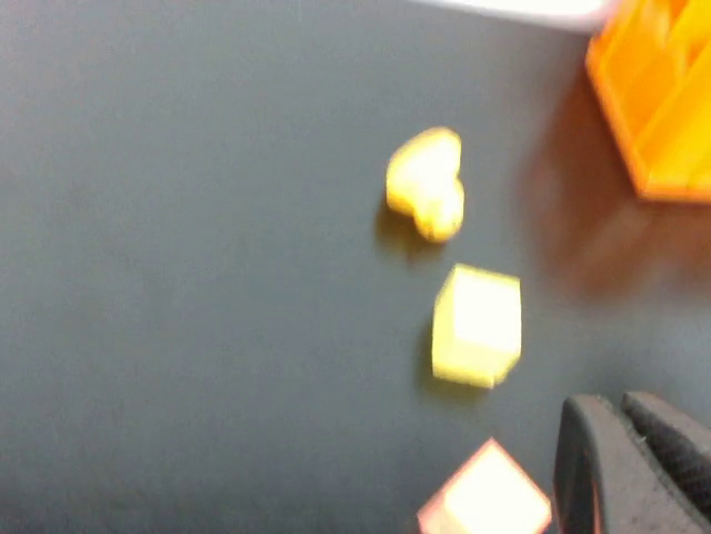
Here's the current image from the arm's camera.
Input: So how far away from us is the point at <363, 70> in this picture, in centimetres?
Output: 49.6
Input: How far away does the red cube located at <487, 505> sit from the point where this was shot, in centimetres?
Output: 29.2
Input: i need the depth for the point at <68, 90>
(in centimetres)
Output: 42.3
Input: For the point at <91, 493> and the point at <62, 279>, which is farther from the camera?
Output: point at <62, 279>
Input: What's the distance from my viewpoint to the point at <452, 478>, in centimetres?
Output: 33.7
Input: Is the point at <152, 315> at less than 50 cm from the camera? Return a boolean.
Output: True
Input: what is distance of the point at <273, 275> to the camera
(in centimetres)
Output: 38.1
